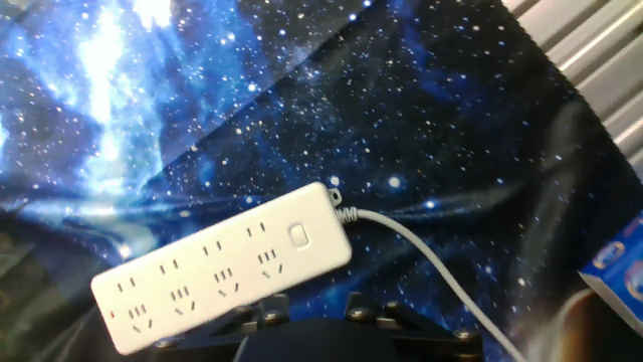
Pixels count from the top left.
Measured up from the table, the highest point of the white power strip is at 2.7 cm.
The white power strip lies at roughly 38.8 cm from the camera.
